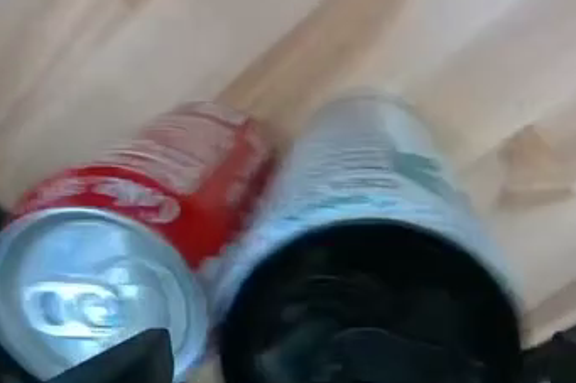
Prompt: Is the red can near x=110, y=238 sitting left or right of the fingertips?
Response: left

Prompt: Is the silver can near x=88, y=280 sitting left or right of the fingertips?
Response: left

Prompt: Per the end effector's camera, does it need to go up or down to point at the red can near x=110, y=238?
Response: up

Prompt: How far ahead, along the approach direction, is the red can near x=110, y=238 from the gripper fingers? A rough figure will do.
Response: 1in

